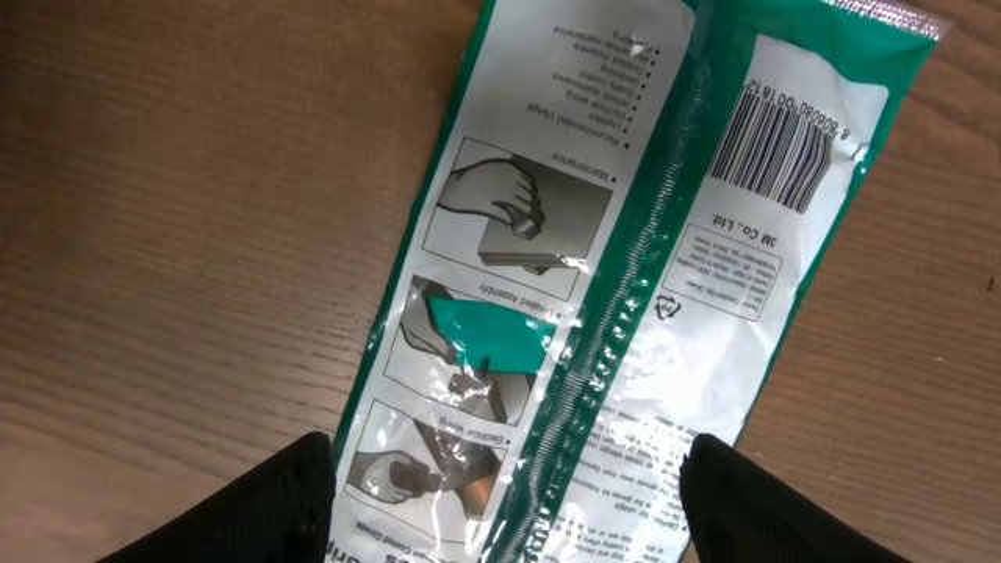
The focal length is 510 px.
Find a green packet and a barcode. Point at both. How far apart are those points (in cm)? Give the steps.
Green packet: at (665, 133), depth ≈ 15.5 cm
Barcode: at (773, 154), depth ≈ 15.5 cm
Difference in the image plane ≈ 3.4 cm
Depth difference = 15.5 - 15.5 = 0.0 cm
Distance = √(difference in the image plane² + depth difference²) = √(3.4² + 0.0²) = 3.4 cm
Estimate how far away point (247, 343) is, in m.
0.184
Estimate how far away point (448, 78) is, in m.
0.171
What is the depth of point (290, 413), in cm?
18.8
